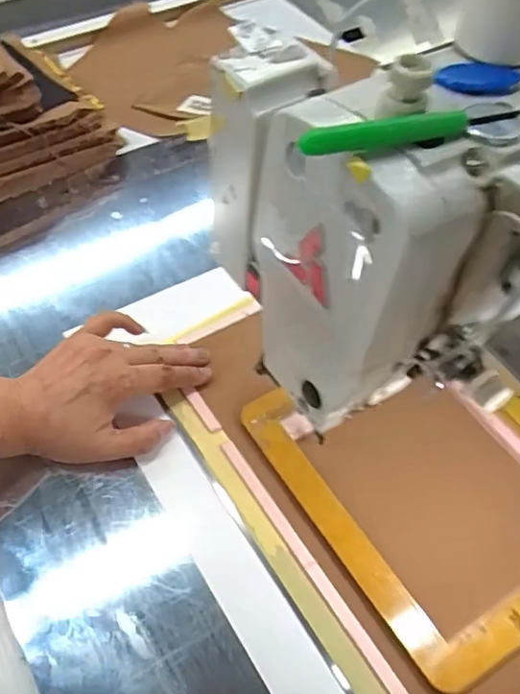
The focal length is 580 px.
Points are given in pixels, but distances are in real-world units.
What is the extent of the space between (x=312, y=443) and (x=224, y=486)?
0.078 m

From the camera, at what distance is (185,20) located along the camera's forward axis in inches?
34.31

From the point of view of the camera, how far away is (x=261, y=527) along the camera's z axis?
0.404 meters

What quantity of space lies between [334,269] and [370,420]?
0.217 m

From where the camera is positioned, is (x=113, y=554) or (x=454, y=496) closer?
(x=113, y=554)

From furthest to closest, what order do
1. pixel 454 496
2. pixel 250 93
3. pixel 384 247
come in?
pixel 454 496, pixel 250 93, pixel 384 247

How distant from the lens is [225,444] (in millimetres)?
440

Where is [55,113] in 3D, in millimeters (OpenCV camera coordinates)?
(-205, -228, 594)

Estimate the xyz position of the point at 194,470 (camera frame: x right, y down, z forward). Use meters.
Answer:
(-0.050, 0.094, 0.427)

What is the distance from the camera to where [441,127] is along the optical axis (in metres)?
0.240

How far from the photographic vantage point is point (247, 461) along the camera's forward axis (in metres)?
0.433

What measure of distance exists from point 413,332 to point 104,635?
26.6 cm

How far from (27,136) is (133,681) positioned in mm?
498

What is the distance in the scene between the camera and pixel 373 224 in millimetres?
237

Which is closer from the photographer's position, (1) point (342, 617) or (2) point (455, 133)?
(2) point (455, 133)

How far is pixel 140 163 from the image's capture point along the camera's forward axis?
0.668m

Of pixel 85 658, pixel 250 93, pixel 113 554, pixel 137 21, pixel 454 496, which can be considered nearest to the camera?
pixel 250 93

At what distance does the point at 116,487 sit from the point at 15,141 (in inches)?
14.30

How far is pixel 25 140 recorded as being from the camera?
577 mm

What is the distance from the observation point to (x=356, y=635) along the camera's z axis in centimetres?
36.2

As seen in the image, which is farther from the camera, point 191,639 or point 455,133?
point 191,639

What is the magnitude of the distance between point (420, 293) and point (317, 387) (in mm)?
97

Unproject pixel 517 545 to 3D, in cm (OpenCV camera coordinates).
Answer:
(18.4, 14.4, 42.3)
